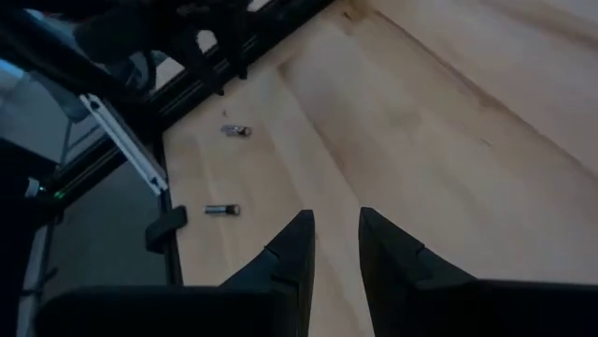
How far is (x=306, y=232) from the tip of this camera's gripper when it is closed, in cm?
2.6

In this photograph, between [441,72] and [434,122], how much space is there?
0.06 meters

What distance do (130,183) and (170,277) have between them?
18.3cm

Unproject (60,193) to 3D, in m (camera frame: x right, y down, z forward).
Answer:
(-0.381, 0.036, 0.476)

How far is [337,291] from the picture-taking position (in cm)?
23.6

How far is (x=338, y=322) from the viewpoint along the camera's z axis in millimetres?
225

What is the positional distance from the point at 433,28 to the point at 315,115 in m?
0.15

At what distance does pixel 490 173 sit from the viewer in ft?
0.73

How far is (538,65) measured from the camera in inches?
9.58

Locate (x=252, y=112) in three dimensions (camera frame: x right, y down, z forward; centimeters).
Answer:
(-6.1, -7.1, 37.9)

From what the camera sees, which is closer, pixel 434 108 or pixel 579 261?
pixel 579 261

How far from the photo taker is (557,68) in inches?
9.26

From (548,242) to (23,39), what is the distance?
49.2 centimetres

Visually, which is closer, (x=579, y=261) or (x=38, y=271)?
(x=579, y=261)

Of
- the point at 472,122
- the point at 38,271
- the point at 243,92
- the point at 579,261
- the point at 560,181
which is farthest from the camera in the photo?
the point at 38,271

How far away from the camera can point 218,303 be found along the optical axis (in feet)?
0.12

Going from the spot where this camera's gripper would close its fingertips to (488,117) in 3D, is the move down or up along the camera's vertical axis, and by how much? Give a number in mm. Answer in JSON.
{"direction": "up", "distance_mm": 61}

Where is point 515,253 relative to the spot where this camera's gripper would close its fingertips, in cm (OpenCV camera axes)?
(12.8, 3.5, 8.6)

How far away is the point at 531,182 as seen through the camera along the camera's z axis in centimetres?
20.9

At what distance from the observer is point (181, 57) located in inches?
10.59

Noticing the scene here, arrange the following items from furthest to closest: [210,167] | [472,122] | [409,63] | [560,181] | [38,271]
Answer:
1. [38,271]
2. [210,167]
3. [409,63]
4. [472,122]
5. [560,181]

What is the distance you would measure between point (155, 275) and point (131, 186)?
15.9 centimetres

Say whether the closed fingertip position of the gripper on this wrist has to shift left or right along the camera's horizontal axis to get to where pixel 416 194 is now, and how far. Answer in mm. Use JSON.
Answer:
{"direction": "right", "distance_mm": 81}

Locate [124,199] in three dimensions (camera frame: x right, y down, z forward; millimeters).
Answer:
(-248, 41, 424)

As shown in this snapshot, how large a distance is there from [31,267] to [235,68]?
2500 mm

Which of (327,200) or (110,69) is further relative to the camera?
(110,69)

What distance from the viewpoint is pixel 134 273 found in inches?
13.49
